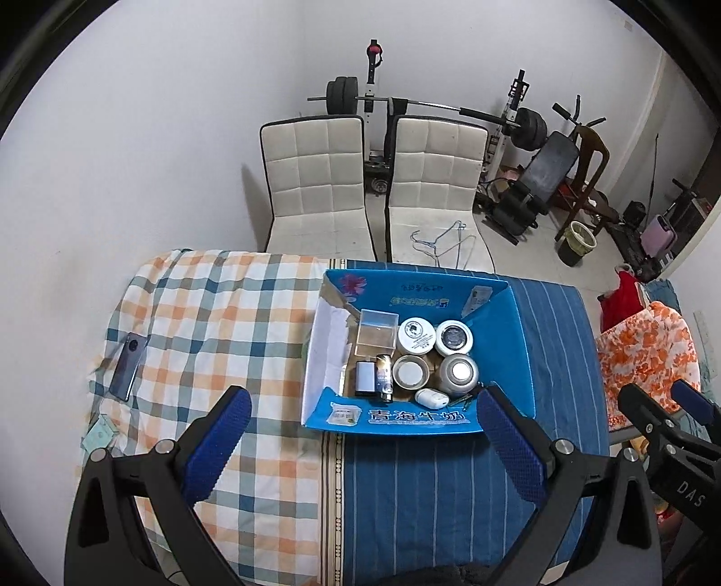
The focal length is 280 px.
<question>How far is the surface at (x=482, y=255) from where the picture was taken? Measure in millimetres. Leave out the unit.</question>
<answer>1030</answer>
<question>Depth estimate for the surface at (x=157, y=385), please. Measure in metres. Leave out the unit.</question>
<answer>0.432</answer>
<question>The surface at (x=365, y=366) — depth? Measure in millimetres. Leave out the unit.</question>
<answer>448</answer>
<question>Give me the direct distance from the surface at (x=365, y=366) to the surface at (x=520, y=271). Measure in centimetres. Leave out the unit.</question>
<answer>154.1</answer>
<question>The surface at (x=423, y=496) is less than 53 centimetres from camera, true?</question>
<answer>yes</answer>
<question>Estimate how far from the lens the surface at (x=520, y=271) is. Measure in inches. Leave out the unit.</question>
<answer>61.5</answer>
